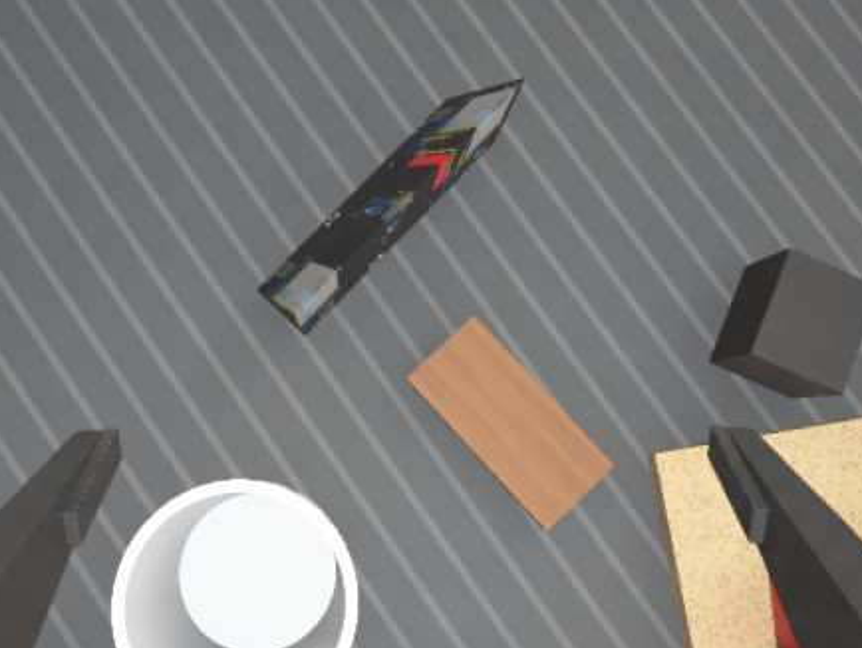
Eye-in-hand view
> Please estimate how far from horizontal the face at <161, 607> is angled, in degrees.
about 86 deg
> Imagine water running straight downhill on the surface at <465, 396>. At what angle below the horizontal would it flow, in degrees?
about 0 deg
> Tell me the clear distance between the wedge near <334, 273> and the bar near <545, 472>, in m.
about 0.039 metres
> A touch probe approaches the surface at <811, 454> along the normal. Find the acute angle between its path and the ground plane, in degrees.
about 90 deg
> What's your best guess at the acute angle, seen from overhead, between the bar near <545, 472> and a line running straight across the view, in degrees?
about 47 deg
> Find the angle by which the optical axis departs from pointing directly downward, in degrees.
about 7 deg
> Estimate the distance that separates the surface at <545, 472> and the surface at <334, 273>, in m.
about 0.118 metres
